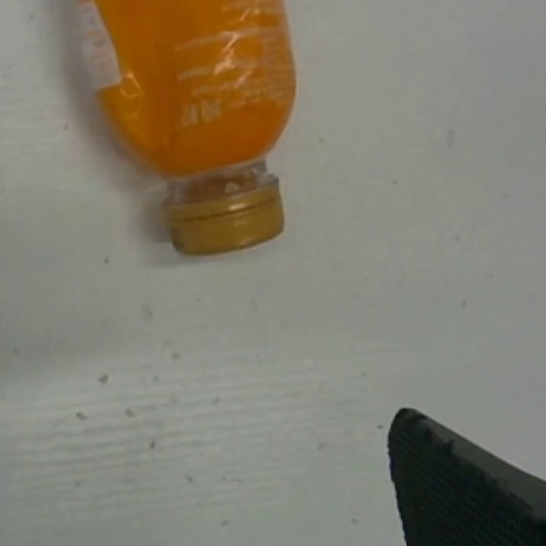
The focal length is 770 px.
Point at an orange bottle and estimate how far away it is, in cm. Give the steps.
Location: (185, 44)
Opposite edges: (89, 73), (287, 40)
Span in the image = sqrt((287 - 89)^2 + (73 - 40)^2) = 201 px
Physical span ≈ 6.2 cm
Depth = focal length * physical span / span in the image = 770 * 6.2 / 201 = 23.8 cm
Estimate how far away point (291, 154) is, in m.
0.290
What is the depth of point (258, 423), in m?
0.297
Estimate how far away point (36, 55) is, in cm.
25.9
